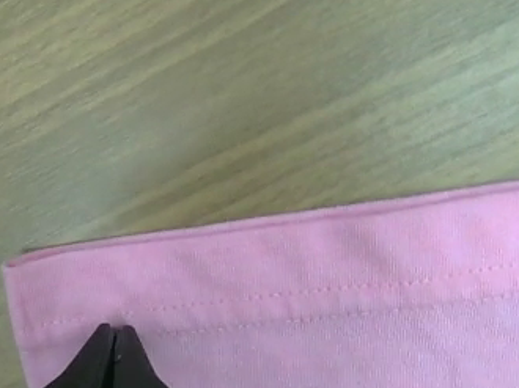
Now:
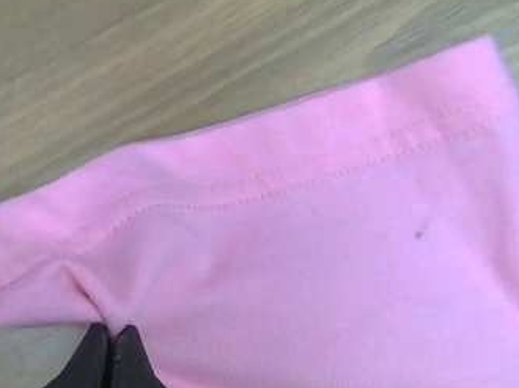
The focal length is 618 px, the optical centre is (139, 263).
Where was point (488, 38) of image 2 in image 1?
out of view
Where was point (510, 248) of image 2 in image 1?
out of view
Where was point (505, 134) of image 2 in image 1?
out of view
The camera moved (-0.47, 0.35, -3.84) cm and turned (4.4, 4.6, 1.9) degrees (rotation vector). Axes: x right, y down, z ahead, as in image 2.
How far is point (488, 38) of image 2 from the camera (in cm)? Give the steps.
Match in image 1: out of view, so can't triangulate
Estimated depth ≈ 17.5 cm
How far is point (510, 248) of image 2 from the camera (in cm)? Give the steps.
Match in image 1: out of view, so can't triangulate
Estimated depth ≈ 17.3 cm
